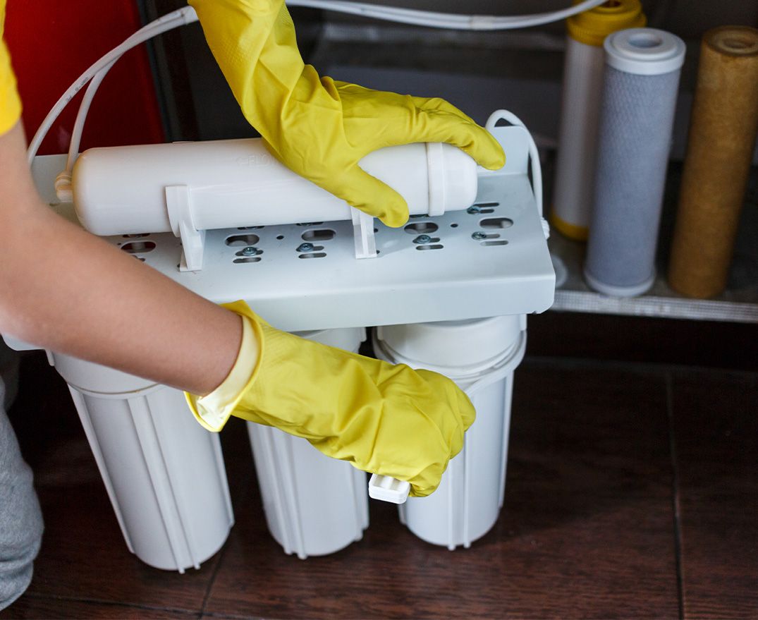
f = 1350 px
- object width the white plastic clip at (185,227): 23 millimeters
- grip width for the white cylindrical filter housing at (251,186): 60 millimeters
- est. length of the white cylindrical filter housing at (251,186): 295 millimeters
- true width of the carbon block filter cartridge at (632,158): 60 millimeters
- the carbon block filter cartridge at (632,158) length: 234 millimeters
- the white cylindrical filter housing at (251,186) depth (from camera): 992 millimeters
